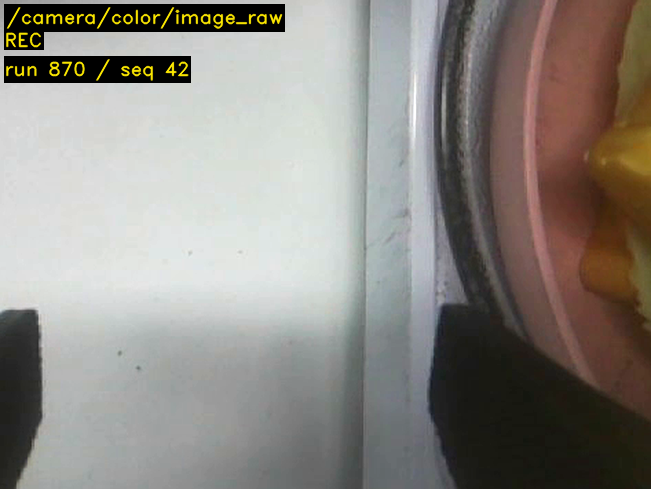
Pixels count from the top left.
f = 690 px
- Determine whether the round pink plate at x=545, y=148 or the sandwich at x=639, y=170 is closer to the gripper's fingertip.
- the sandwich
